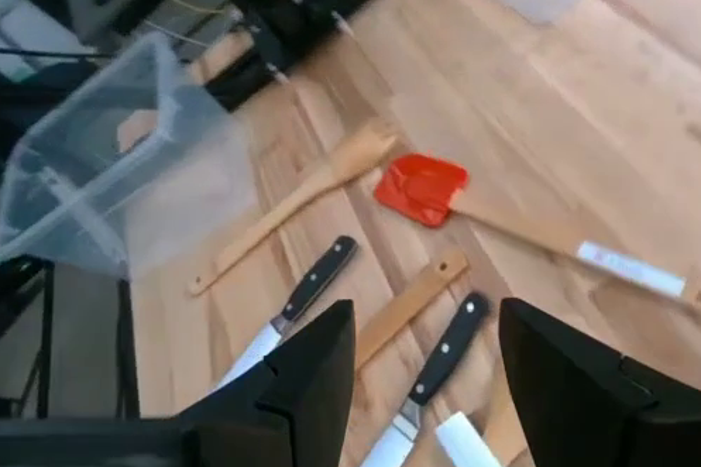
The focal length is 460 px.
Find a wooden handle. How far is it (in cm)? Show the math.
Position in the image: (364, 147)
Edges: (188, 288), (392, 127)
Span in the image = sqrt((392 - 188)^2 + (288 - 127)^2) = 260 px
Real span: about 30.0 cm
Distance from the camera = focal length * real span / span in the image = 460 * 30.0 / 260 = 53.1 cm
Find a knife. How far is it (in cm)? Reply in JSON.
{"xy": [389, 453], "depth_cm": 34.7}
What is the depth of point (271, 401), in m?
0.06
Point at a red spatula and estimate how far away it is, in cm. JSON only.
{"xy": [425, 181], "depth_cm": 43.5}
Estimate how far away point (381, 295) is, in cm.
41.5
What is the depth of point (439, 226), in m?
0.42
